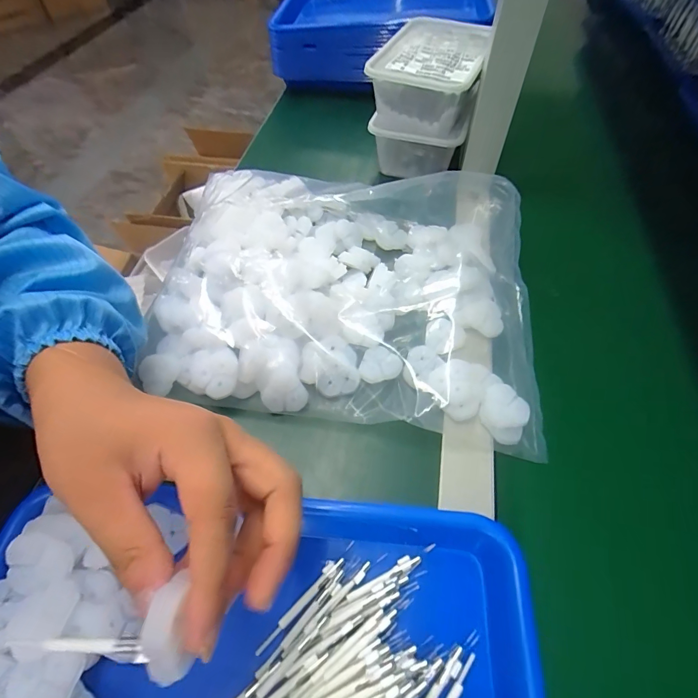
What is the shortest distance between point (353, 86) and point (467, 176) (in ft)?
0.993

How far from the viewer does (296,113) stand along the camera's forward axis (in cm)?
63.8

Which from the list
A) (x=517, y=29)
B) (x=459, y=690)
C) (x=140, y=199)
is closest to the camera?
(x=459, y=690)

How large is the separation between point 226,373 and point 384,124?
349 millimetres

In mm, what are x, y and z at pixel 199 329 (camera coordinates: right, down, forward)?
(-124, -16, 319)

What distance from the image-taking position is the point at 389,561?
0.257 m

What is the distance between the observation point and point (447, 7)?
2.091ft

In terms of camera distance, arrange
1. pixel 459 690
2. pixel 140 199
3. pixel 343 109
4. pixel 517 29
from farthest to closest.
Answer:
pixel 140 199
pixel 343 109
pixel 517 29
pixel 459 690

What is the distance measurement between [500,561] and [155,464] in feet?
0.696

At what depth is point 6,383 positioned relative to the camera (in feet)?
0.756

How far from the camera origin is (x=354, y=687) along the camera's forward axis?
21.2 cm

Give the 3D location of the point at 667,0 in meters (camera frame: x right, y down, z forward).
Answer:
(0.630, -0.689, 0.761)

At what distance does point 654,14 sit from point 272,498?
3.913 feet

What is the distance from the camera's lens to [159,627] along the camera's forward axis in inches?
5.58

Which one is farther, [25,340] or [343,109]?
[343,109]

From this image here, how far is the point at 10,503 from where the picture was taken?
255 mm

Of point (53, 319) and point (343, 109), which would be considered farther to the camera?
point (343, 109)

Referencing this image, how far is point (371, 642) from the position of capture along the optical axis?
0.733ft

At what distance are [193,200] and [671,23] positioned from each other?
1004mm

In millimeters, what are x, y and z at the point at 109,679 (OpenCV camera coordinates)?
(-138, 191, 222)

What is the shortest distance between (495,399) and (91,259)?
1.054 ft

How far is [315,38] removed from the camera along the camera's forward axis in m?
0.567

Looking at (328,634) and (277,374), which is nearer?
(328,634)
